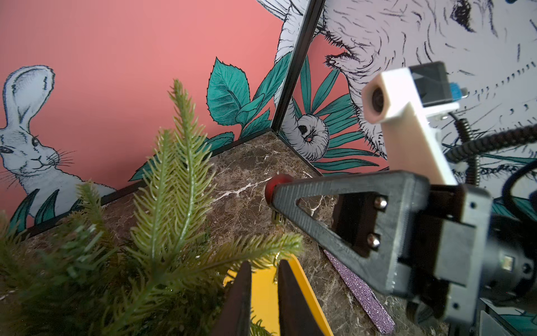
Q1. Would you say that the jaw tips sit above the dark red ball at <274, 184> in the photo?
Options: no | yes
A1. no

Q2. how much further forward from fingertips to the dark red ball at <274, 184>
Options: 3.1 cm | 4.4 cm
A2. 4.4 cm

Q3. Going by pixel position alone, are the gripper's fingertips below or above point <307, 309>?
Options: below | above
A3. above

